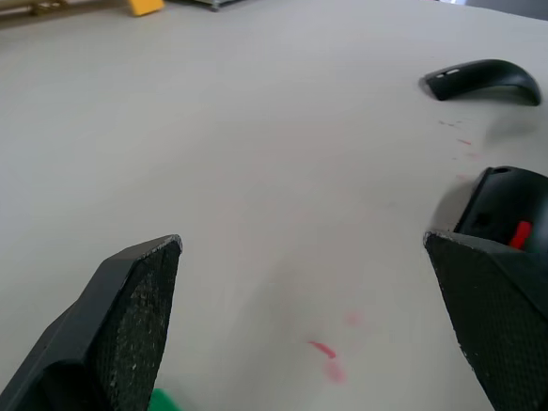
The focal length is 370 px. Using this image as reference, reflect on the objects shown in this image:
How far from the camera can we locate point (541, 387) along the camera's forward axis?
61mm

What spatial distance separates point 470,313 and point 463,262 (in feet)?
0.037

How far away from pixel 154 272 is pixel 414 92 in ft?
1.234

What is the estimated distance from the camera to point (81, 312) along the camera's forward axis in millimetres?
61

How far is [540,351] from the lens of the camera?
0.062 meters

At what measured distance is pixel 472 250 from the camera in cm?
8.1

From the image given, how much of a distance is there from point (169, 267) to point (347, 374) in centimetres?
10.9

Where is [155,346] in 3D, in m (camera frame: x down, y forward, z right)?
(0.031, 0.080, -0.026)

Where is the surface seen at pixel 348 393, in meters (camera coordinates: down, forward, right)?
(0.081, 0.157, 0.032)

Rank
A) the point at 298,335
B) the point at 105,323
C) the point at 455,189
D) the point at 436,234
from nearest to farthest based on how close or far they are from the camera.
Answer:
the point at 105,323 < the point at 436,234 < the point at 298,335 < the point at 455,189

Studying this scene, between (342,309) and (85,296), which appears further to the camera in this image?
(342,309)

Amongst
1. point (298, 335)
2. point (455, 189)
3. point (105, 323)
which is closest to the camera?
point (105, 323)

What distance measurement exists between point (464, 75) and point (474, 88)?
1.6 centimetres

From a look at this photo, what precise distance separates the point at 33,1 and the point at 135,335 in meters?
0.607

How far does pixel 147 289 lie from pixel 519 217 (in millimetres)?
210

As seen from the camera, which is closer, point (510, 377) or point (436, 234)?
point (510, 377)

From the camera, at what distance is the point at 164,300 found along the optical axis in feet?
0.290

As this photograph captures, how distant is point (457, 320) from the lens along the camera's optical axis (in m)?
0.090

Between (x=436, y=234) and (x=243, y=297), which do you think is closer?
(x=436, y=234)

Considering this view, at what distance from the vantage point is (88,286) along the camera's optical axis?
67 millimetres

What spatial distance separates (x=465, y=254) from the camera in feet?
0.274

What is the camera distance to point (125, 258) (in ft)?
0.250

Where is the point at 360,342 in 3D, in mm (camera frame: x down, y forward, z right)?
(66, 175, 41)
